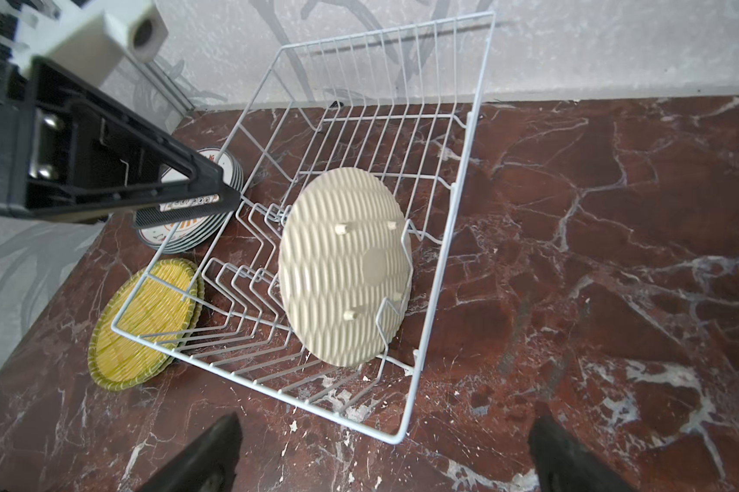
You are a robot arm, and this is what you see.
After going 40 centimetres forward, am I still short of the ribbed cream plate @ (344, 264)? no
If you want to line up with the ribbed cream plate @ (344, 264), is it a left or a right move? left
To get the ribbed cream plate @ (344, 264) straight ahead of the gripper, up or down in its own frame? down
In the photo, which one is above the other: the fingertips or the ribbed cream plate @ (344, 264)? the ribbed cream plate @ (344, 264)
